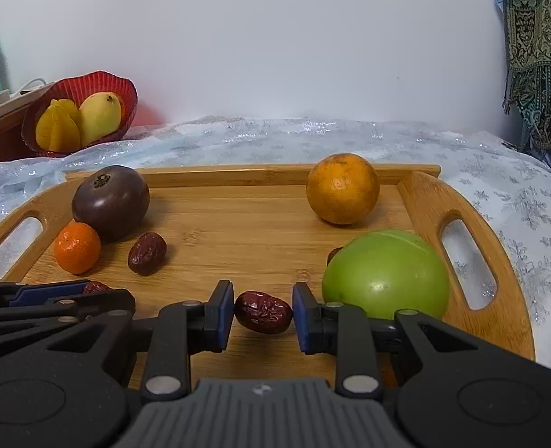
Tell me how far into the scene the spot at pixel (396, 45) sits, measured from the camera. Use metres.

approximately 0.519 m

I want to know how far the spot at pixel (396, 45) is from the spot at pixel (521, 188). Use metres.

approximately 0.360 m

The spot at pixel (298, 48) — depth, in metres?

approximately 0.542 m

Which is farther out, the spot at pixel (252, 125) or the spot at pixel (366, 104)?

the spot at pixel (366, 104)

